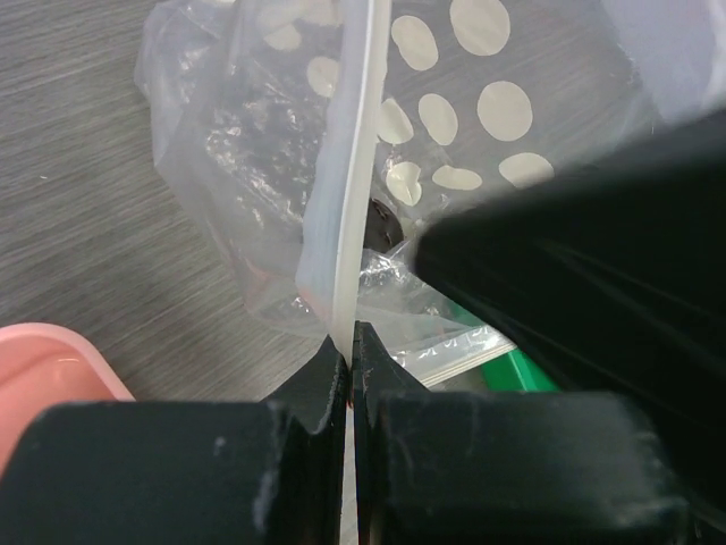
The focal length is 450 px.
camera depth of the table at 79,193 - 10 inches
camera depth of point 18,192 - 10 inches
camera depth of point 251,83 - 12 inches
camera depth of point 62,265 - 10 inches
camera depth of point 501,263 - 3 inches
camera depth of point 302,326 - 12 inches
